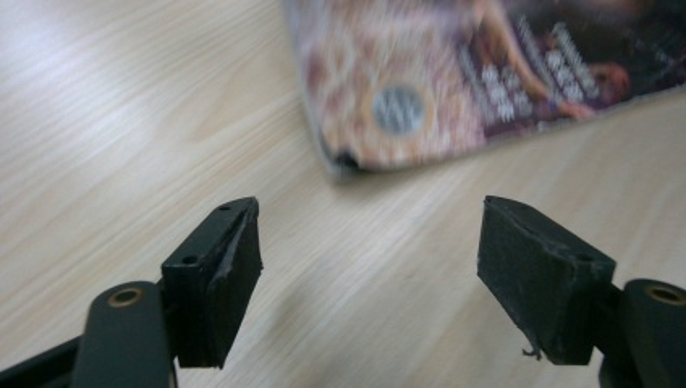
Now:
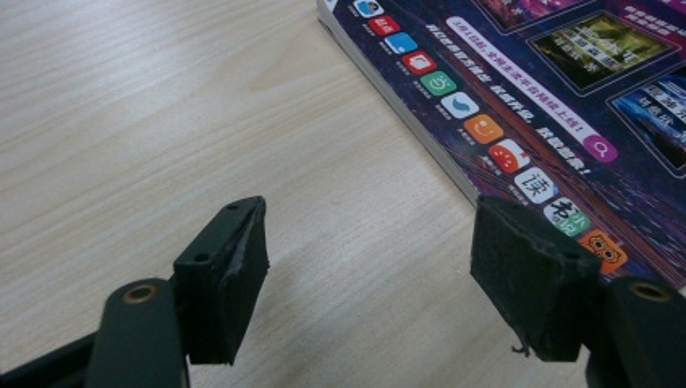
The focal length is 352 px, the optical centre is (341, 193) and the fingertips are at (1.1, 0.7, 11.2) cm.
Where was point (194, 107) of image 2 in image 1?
[142, 167]
